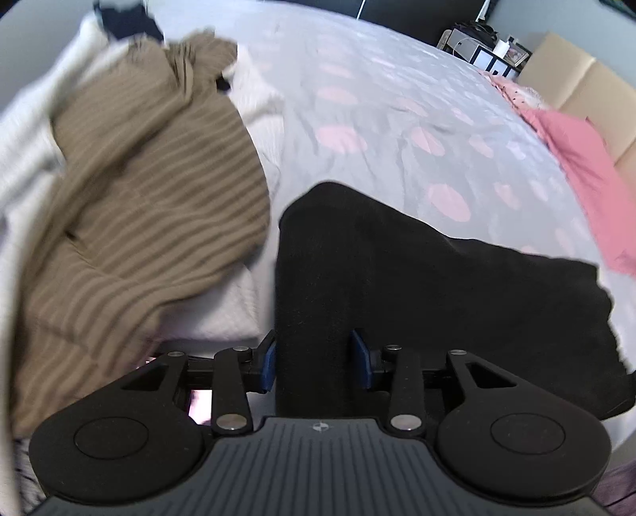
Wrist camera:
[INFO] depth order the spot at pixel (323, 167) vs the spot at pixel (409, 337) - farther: spot at pixel (323, 167)
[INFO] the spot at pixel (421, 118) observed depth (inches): 20
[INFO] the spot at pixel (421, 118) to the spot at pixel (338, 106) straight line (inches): 7
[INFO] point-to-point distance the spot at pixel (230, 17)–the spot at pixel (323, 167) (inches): 33
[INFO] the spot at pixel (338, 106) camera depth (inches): 17
